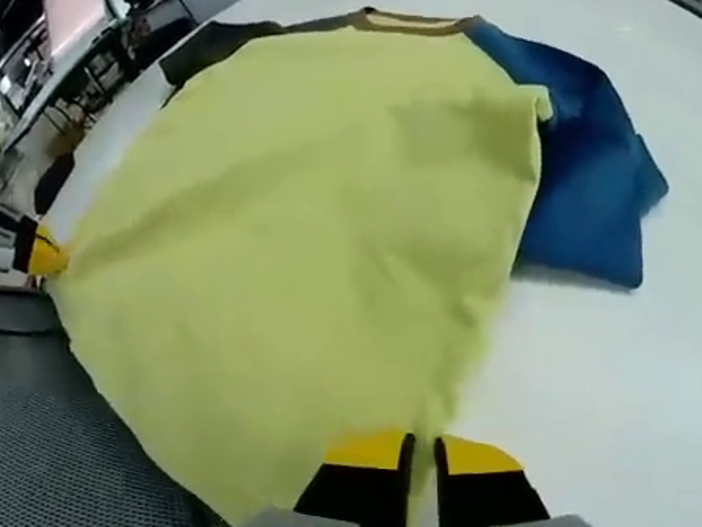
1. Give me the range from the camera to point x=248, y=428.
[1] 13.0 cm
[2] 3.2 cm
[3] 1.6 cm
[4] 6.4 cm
[1]
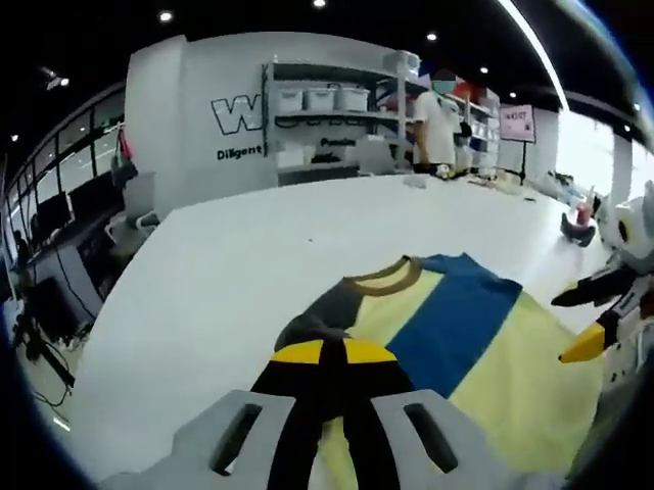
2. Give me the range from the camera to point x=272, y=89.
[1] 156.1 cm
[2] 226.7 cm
[1]
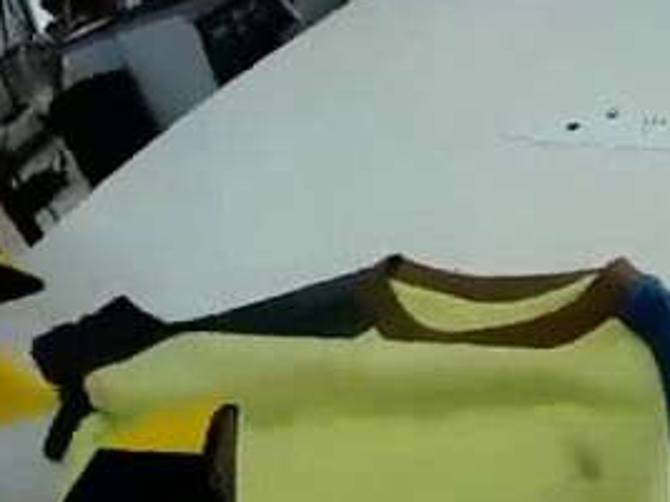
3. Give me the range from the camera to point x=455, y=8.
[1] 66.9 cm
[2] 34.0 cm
[1]
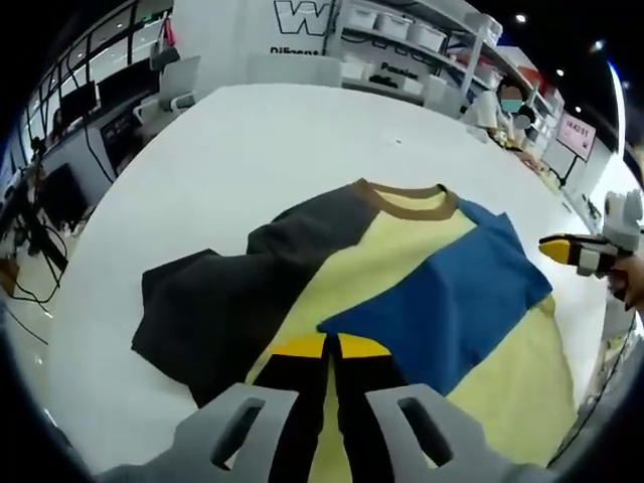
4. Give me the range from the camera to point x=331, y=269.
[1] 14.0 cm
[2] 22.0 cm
[1]
